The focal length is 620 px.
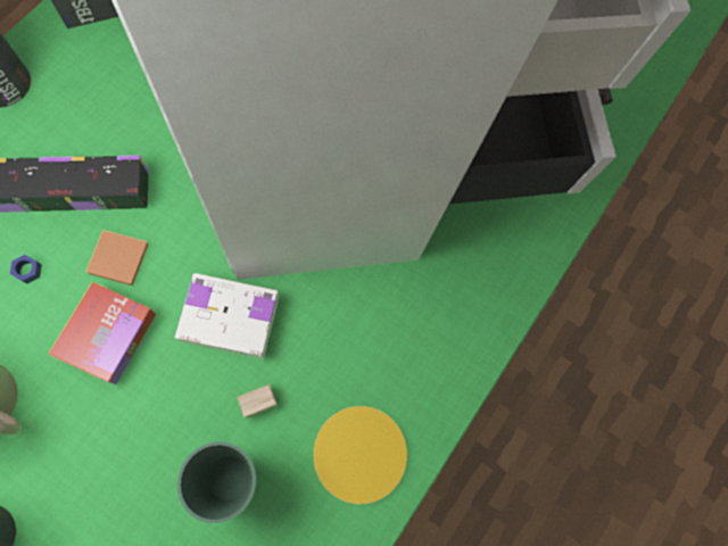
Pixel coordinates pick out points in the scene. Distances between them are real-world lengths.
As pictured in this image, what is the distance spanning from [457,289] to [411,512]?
0.24 metres

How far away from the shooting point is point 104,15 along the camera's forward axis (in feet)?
2.45

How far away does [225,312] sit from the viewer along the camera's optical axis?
0.64 metres

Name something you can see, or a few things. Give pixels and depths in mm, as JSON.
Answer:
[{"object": "coaster", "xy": [360, 455], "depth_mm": 629}, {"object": "nut", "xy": [31, 274], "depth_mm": 645}, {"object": "tile", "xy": [117, 257], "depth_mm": 662}, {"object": "cup", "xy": [216, 482], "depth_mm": 611}]

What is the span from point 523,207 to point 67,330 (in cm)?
51.6

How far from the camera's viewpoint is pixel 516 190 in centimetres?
59.2

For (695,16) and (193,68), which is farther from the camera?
(695,16)

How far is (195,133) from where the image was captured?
0.37 m

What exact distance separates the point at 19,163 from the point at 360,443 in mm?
464

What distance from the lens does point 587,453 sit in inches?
57.85

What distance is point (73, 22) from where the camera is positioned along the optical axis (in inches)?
29.09

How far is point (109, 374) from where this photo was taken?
61.0cm

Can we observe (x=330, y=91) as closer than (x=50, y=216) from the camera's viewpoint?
Yes

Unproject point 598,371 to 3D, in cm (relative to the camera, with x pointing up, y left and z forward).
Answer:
(-24.4, -58.3, 152.8)

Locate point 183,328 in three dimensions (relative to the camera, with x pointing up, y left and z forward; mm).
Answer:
(-56, 184, 629)

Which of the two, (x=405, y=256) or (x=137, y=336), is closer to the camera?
(x=137, y=336)

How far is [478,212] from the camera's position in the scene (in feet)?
2.36

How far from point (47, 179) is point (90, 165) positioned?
0.150 feet
